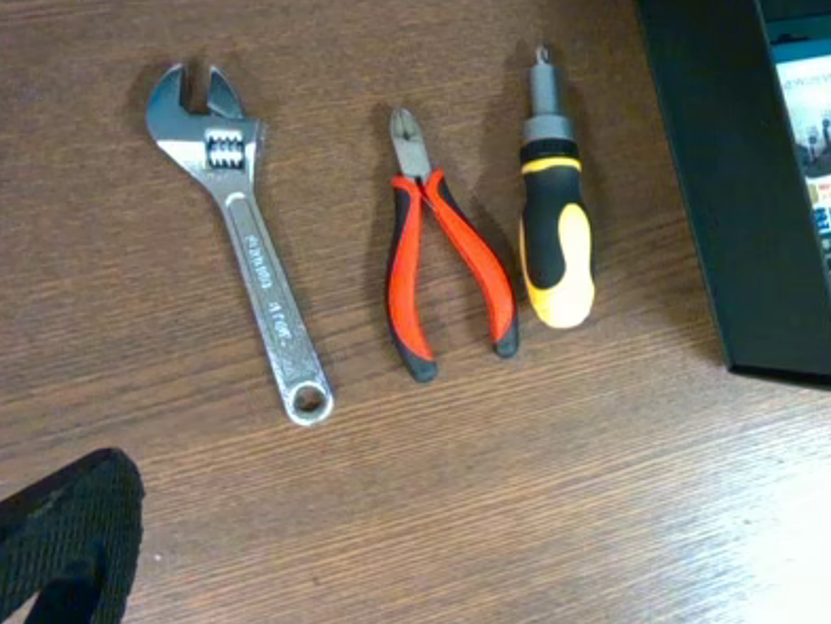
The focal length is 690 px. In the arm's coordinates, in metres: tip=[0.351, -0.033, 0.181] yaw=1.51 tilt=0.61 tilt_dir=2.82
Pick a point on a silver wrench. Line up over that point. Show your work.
Silver wrench: at (212, 140)
Where the gripper would land: (432, 385)
Gap right in the image ≈ -0.088 m
Gap up in the image ≈ 0.095 m
Image right, in the arm's axes = (cos(yaw), sin(yaw)) = (cos(1.51), sin(1.51)) = (0.061, 0.998)
Image up, in the arm's axes = (-sin(yaw), cos(yaw)) = (-0.998, 0.061)
Move = gap right × image right + gap up × image up = -0.088 × (0.061, 0.998) + 0.095 × (-0.998, 0.061) = (-0.100, -0.082) m
New position = tip + move = (0.351, -0.033) + (-0.100, -0.082) = (0.251, -0.115) m
Distance to move = √((-0.100)² + (-0.082)²) = 0.129 m
Lined up to begin with (within 0.02 m)? 0.129 ≥ 0.02, so no
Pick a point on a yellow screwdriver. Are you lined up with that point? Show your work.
Yellow screwdriver: at (555, 225)
Where the gripper would land: (432, 385)
Gap right in the image ≈ 0.045 m
Gap up in the image ≈ 0.065 m
Image right, in the arm's axes = (cos(yaw), sin(yaw)) = (cos(1.51), sin(1.51)) = (0.061, 0.998)
Image up, in the arm's axes = (-sin(yaw), cos(yaw)) = (-0.998, 0.061)
Move = gap right × image right + gap up × image up = 0.045 × (0.061, 0.998) + 0.065 × (-0.998, 0.061) = (-0.062, 0.049) m
New position = tip + move = (0.351, -0.033) + (-0.062, 0.049) = (0.289, 0.016) m
Distance to move = √((-0.062)² + 0.049²) = 0.079 m
Lined up (within 0.02 m)? 0.079 ≥ 0.02, so no
